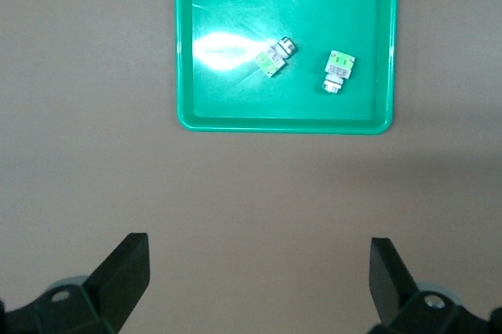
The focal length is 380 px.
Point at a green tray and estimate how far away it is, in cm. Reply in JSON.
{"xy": [234, 11], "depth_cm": 59.8}
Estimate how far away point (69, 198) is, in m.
0.650
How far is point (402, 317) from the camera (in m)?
0.100
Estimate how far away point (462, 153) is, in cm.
60.2
